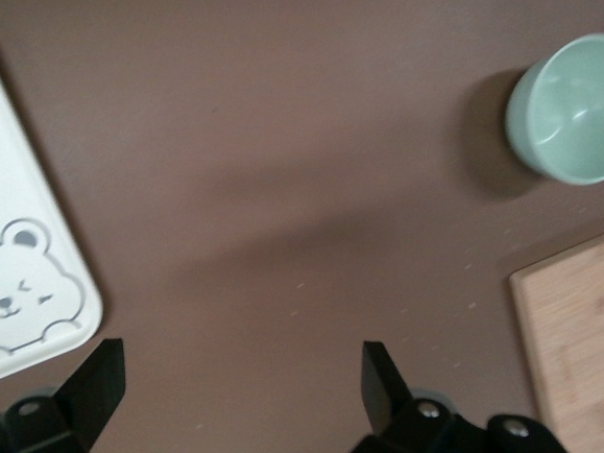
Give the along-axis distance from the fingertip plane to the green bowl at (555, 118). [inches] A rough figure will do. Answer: 9
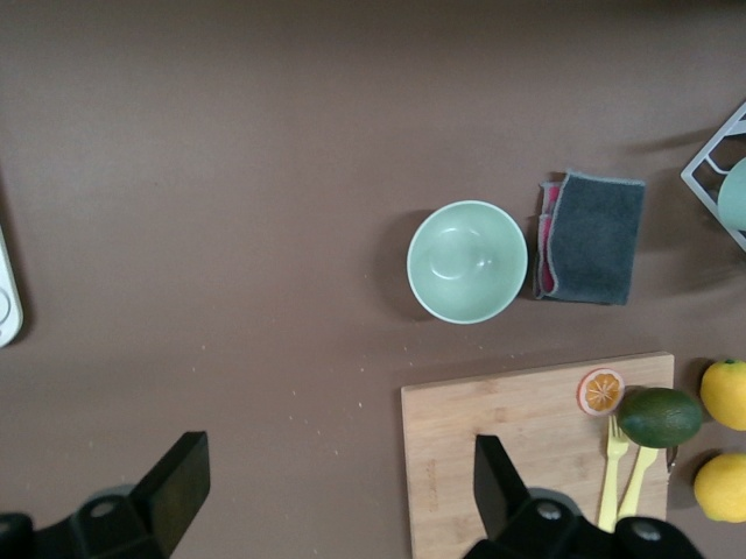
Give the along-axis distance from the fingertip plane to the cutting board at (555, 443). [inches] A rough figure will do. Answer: 14
